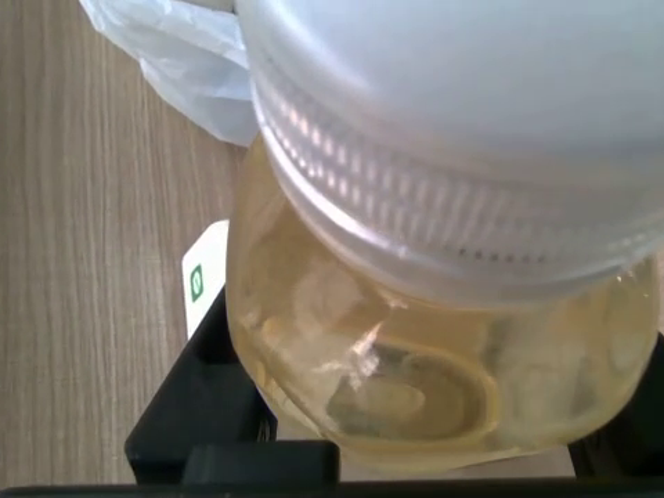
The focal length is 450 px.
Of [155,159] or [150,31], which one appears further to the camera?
[155,159]

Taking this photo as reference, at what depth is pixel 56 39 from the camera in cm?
29.6

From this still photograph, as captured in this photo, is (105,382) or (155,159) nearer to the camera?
(105,382)

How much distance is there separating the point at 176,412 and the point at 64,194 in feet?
0.744

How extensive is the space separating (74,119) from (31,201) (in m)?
0.061

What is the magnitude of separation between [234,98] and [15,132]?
0.391 ft

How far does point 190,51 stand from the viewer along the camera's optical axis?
0.777 feet

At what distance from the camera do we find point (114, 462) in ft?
0.707

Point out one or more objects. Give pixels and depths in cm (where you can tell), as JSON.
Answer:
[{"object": "scanner", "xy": [208, 277], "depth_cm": 23.6}, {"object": "bottle", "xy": [450, 345]}]

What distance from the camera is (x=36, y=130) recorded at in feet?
0.869

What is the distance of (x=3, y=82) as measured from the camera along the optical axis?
0.877 ft

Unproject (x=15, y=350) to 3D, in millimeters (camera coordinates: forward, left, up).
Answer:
(216, 144, -46)

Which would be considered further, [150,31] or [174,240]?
[174,240]

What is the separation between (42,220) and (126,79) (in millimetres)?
118

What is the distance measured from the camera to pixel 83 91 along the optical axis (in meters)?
0.290

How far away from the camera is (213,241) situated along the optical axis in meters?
0.239

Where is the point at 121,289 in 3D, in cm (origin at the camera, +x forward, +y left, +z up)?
(25.0, 11.2, -2.2)

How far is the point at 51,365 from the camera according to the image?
0.724 ft
